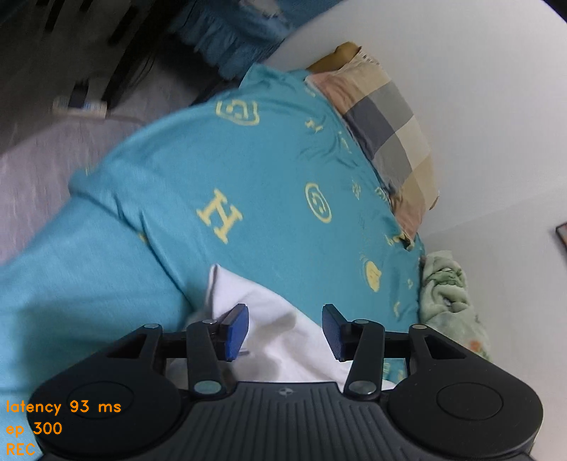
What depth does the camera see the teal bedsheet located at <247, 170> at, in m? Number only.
0.342

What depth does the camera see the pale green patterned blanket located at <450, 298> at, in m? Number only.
0.849

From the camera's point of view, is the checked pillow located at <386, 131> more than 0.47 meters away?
yes

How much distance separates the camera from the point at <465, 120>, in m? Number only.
0.903

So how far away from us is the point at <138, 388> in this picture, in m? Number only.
0.053

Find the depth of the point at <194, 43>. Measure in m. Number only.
0.661

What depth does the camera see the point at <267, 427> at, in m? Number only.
0.047

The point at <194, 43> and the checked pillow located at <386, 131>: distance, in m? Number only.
0.741

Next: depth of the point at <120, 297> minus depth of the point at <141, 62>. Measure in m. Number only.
-0.352

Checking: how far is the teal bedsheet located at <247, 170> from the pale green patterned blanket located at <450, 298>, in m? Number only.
0.890

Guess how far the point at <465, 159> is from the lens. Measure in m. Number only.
1.014

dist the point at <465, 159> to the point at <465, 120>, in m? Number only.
0.196

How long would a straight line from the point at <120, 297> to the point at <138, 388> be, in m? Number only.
0.146

